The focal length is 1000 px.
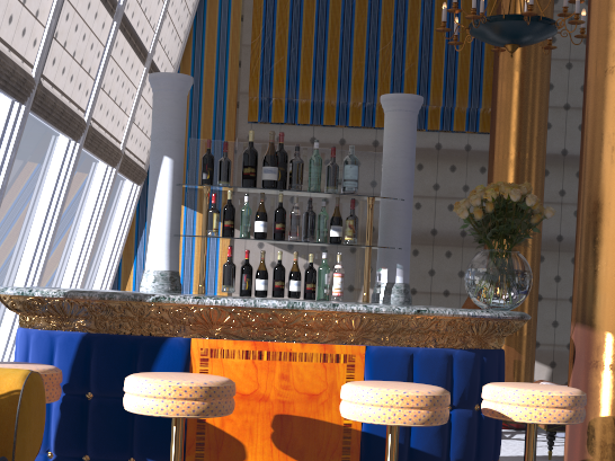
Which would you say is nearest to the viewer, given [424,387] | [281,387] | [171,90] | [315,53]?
[424,387]

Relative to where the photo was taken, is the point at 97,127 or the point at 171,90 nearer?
the point at 171,90

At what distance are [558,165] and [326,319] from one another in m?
7.29

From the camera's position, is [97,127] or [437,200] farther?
[437,200]

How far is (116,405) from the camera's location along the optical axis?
12.6 ft

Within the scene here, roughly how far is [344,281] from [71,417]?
1.95 m

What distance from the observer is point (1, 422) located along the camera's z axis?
259 cm

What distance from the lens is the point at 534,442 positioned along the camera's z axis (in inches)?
150

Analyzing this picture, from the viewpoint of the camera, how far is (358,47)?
34.6ft

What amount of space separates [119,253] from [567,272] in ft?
15.4

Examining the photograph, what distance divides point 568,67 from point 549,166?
3.46ft

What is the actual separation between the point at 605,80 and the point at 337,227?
1.53 metres

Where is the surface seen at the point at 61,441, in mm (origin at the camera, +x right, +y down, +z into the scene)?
(-968, 827, 3854)

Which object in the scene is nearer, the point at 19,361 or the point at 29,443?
the point at 29,443

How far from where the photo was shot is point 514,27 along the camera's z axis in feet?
23.8

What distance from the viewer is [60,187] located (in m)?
7.52

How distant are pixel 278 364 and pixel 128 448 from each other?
0.67 metres

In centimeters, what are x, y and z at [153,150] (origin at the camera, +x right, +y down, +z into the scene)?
(-80, -41, 519)

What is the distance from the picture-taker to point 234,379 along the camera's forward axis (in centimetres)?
389

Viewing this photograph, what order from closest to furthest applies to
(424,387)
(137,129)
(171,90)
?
1. (424,387)
2. (171,90)
3. (137,129)

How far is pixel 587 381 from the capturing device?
14.2 ft

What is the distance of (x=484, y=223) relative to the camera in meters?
4.31

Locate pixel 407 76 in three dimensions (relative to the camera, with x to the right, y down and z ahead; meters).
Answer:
(1.03, -1.59, 10.55)
